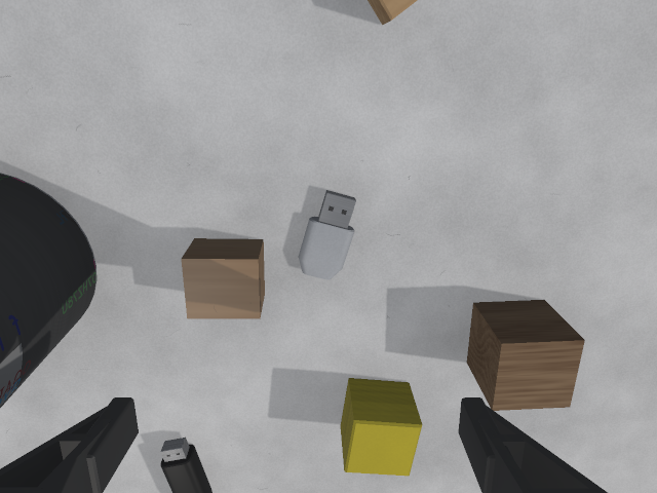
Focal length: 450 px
1. The USB stick located at (327, 237) — depth?
The depth is 0.179 m.
2. What depth does the camera see the block located at (224, 278) at?
0.169 m, roughly.
3. Is pixel (239, 302) or the plug located at (184, 467) the nearer one?
Pixel (239, 302) is closer to the camera.
4. How big is the depth gap between pixel (229, 363) and pixel (496, 40)?
Pixel (229, 363) is 0.046 m farther back.
5. Can you tell how far pixel (298, 194) is from the camera?
That's 0.179 m.
6. Depth of pixel (324, 278) from the viewer?
Close to 0.187 m.
